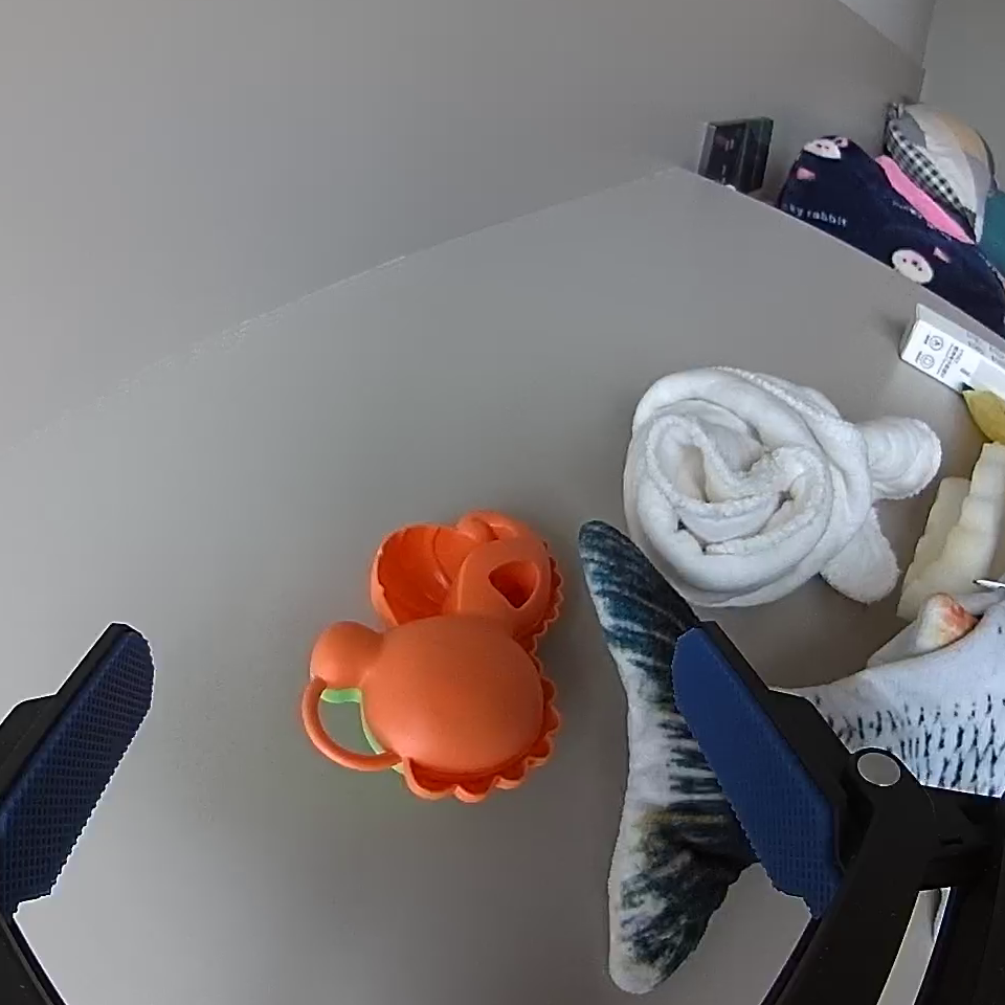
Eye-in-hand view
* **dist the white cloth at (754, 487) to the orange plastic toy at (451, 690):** 7.6 centimetres
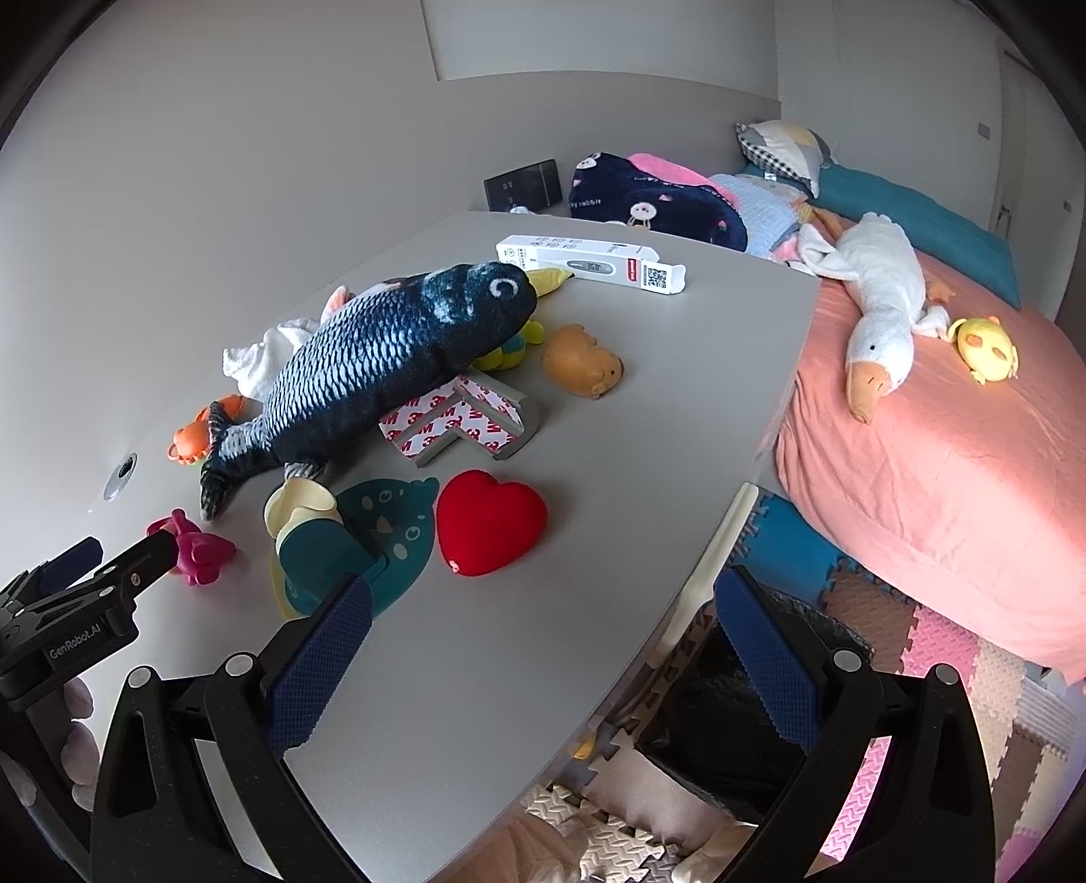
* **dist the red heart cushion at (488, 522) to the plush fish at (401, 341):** 8.7 centimetres
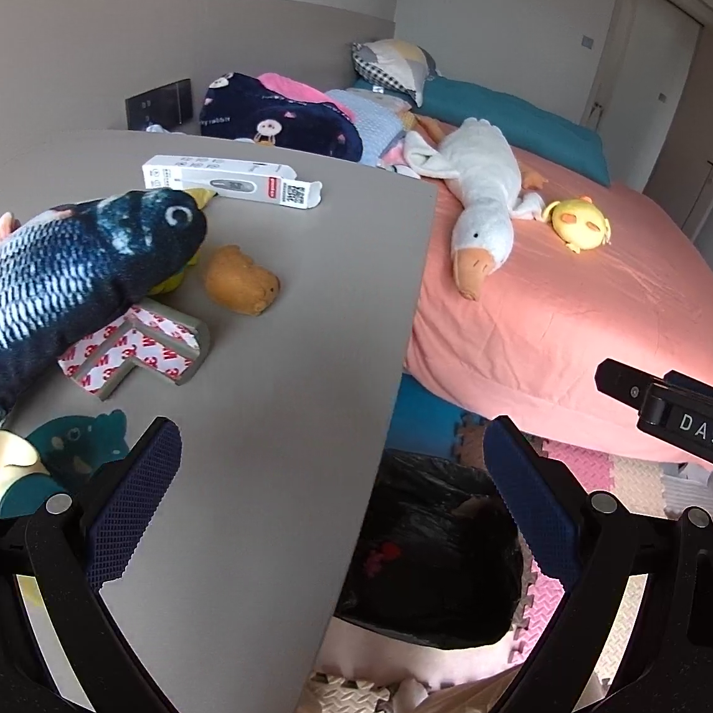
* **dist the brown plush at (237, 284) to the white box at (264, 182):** 14.1 centimetres
